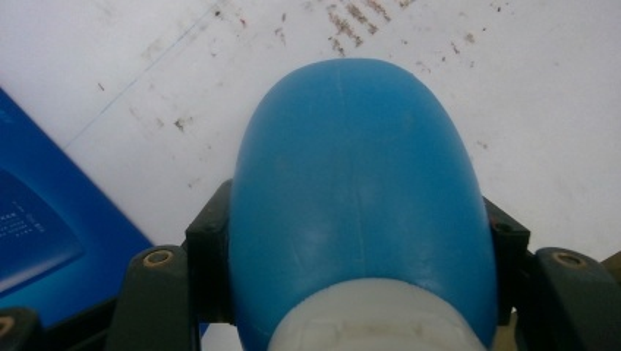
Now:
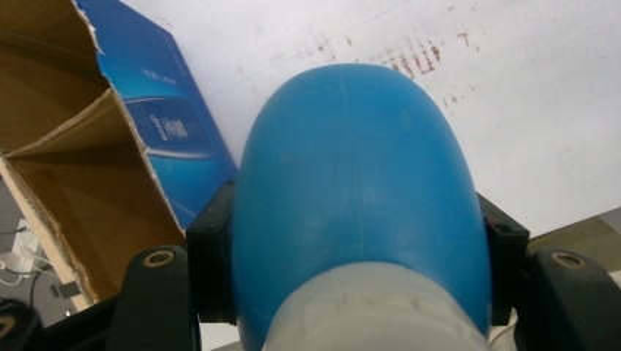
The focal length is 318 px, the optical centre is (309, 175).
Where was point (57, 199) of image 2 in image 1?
out of view
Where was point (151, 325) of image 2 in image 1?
on the gripper
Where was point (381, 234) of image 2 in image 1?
moved
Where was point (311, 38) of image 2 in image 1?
[196, 1]
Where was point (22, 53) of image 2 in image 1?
out of view
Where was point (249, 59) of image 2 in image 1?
[109, 65]
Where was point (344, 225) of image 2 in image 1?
moved
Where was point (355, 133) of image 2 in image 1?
moved
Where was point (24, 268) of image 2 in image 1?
out of view
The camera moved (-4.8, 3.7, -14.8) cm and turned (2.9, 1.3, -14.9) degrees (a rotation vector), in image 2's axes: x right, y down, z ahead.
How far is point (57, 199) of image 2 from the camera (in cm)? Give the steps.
Match in image 1: out of view, so can't triangulate
Depth by eye ≈ 24.7 cm
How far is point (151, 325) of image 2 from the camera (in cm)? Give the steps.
Match in image 1: it moves with the camera, so can't triangulate
Depth by eye ≈ 5.3 cm
